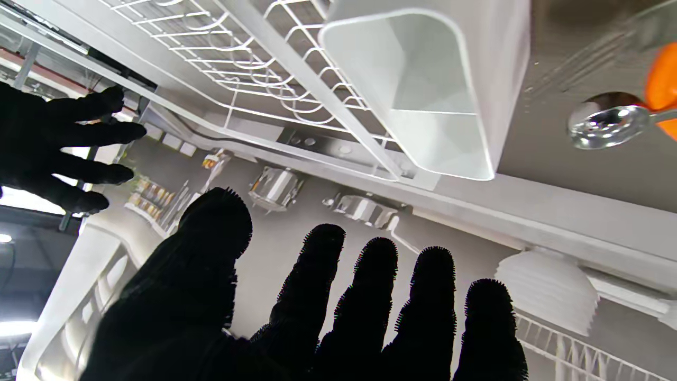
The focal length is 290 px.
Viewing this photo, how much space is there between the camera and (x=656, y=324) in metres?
0.299

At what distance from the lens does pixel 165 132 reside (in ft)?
3.034

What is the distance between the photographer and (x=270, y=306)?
51.1 centimetres

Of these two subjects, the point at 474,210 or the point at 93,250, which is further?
the point at 93,250

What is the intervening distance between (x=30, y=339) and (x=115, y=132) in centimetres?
103.5

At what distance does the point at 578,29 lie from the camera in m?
0.169

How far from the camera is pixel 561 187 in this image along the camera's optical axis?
382 mm

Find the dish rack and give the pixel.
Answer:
(238, 69)

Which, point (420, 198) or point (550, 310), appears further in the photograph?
point (420, 198)

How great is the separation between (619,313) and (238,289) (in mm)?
554

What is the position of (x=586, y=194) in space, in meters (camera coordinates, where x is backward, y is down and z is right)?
(-0.370, -0.010, 0.331)

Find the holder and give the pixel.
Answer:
(423, 90)

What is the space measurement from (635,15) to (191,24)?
1.310 feet

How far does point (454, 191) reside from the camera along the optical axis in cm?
45.2

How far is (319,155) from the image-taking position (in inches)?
23.88

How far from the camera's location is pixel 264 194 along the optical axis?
631 mm

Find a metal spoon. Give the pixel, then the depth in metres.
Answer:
(608,119), 0.141 metres

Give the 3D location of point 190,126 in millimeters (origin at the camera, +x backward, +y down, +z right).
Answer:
(-900, -236, -439)

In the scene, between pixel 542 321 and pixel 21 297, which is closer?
pixel 542 321

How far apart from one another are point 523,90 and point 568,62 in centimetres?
4.3
